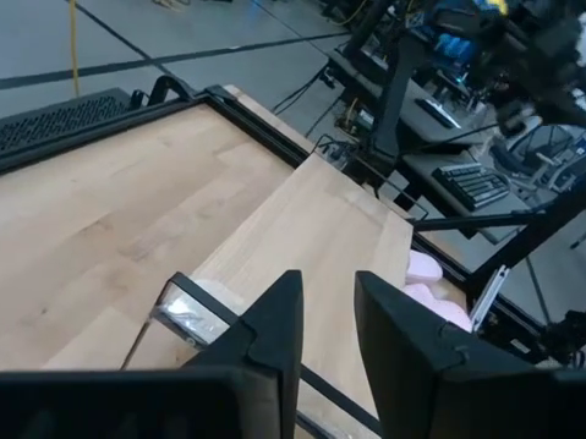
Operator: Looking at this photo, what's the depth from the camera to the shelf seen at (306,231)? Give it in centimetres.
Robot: Close to 45.5 centimetres.
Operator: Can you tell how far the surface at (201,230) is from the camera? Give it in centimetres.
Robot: 58.5 centimetres from the camera.
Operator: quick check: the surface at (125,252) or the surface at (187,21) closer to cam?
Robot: The surface at (125,252) is in front.
